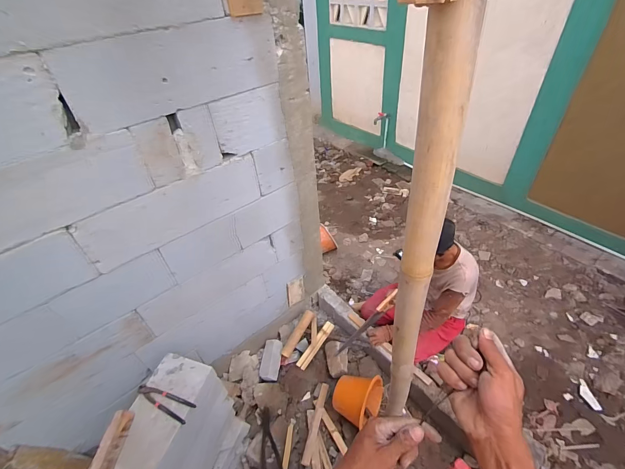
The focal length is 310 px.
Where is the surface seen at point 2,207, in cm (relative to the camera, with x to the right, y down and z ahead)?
(-77.0, -6.7, 78.0)

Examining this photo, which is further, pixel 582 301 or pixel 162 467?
pixel 582 301

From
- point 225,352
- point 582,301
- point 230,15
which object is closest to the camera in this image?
point 230,15

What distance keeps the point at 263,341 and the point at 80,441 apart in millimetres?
853

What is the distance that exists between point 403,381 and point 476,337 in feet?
1.851

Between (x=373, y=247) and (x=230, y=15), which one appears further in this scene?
(x=373, y=247)

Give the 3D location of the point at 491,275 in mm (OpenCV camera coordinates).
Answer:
(1294, 295, 2263)

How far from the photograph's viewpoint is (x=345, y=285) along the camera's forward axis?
227.2cm

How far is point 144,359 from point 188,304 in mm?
279

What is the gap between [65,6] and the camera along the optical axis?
0.655 meters

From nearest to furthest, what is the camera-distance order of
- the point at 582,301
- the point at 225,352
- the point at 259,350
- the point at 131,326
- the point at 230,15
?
the point at 230,15 → the point at 131,326 → the point at 225,352 → the point at 259,350 → the point at 582,301

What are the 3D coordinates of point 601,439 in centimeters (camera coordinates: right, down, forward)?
(136.2, 96.8, 147.5)

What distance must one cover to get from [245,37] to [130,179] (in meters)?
0.532

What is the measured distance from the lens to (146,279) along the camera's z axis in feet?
3.602

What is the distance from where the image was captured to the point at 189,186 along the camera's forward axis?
1.029 m

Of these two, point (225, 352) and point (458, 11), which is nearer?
point (458, 11)

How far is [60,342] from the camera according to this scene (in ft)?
3.401

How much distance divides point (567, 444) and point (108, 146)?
2246mm

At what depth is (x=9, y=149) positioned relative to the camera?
723 mm

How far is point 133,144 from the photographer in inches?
34.02

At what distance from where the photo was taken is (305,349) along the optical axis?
5.638 feet

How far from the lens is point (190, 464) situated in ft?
3.651

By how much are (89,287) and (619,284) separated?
2.988m
